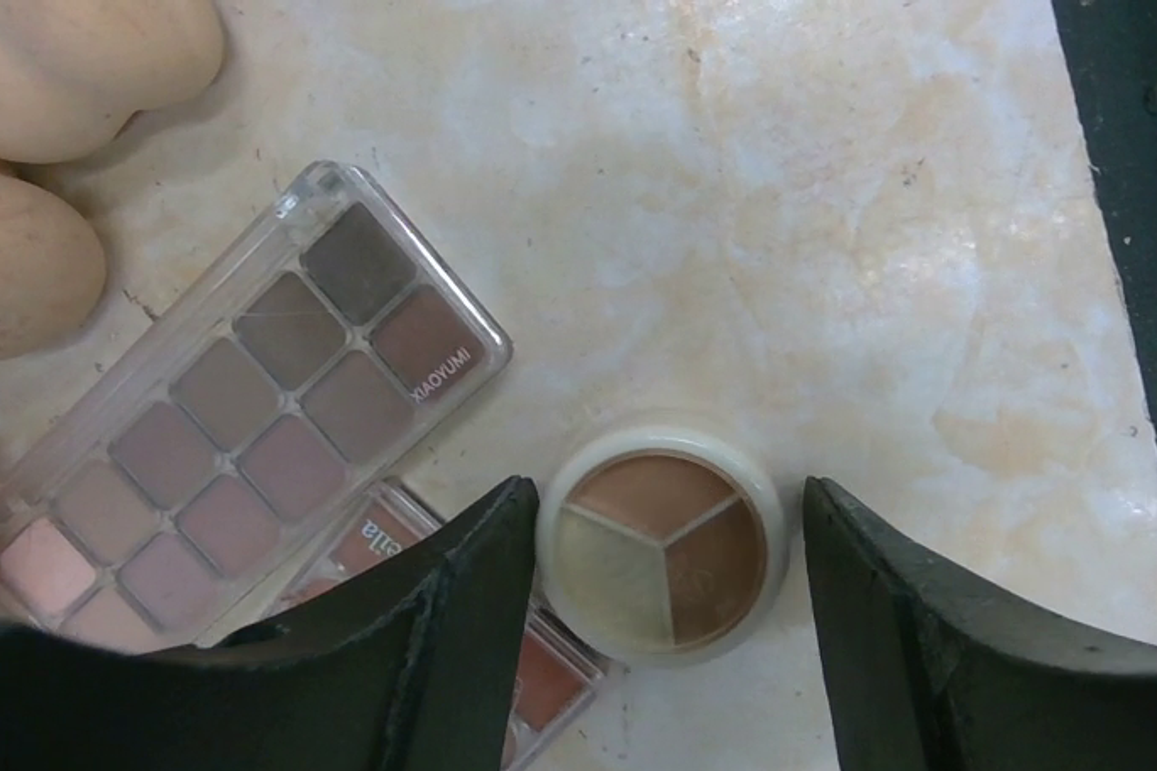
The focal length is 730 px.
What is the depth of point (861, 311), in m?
0.145
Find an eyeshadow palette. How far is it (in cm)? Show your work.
Location: (327, 345)
Opposite edges: (134, 348), (318, 530)
Apparent size = sqrt((318 - 134)**2 + (530 - 348)**2) = 259 px
Physical size ~ 5.6 cm
Depth = focal length * physical size / apparent size = 730 * 5.6 / 259 = 15.8 cm
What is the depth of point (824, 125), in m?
0.139
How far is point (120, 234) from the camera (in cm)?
15.6
